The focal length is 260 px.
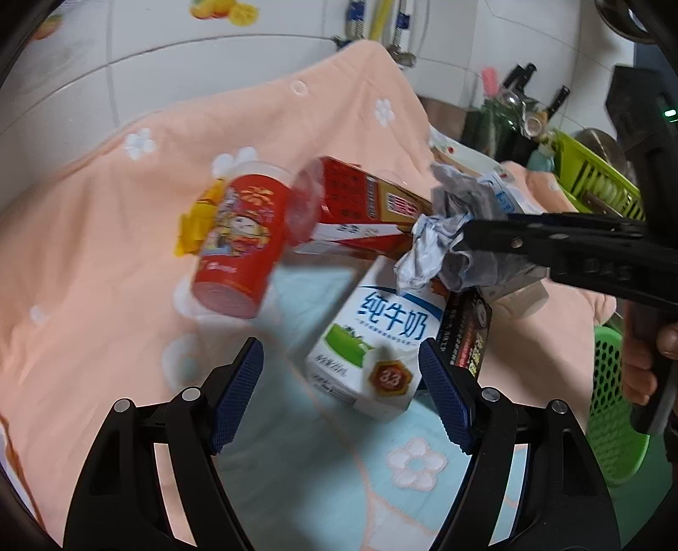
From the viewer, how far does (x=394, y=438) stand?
14.6 cm

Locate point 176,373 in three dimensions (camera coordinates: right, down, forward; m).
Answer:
(-0.125, 0.076, 0.159)

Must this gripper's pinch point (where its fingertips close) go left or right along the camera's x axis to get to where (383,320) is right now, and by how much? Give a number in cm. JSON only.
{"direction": "right", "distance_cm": 2.8}

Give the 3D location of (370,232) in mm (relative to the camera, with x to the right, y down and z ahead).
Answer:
(20, -28, 176)

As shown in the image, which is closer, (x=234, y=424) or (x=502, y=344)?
(x=234, y=424)

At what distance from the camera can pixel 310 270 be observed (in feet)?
0.799

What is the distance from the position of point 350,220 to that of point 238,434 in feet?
0.521

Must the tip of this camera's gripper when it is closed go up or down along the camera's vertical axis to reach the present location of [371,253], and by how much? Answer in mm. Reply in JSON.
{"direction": "up", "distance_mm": 51}

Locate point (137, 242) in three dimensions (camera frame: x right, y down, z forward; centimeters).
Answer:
(-21.3, -3.3, 21.3)

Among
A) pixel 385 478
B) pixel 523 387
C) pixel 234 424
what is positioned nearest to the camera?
pixel 234 424

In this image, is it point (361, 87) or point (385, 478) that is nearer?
point (385, 478)

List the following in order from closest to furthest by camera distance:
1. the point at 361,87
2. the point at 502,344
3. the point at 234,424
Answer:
1. the point at 234,424
2. the point at 502,344
3. the point at 361,87

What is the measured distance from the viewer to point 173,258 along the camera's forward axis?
0.234 metres

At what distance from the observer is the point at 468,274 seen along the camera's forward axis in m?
0.155

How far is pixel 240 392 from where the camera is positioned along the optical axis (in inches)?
3.36

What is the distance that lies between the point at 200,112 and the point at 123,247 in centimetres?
17.2

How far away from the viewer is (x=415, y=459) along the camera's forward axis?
13.5 cm

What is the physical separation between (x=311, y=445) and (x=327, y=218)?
145 mm

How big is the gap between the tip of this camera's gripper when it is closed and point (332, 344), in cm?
2.2

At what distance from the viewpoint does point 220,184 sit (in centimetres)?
22.5

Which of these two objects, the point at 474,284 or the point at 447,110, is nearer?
the point at 474,284

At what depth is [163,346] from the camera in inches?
6.78

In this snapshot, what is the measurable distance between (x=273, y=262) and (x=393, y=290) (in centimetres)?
9.2

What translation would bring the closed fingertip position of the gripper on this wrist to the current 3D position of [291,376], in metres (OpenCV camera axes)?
(-0.034, 0.038, 0.042)

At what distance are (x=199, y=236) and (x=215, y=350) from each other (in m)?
0.095

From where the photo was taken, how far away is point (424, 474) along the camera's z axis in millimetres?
128

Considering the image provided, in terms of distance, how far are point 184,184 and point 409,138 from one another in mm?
344
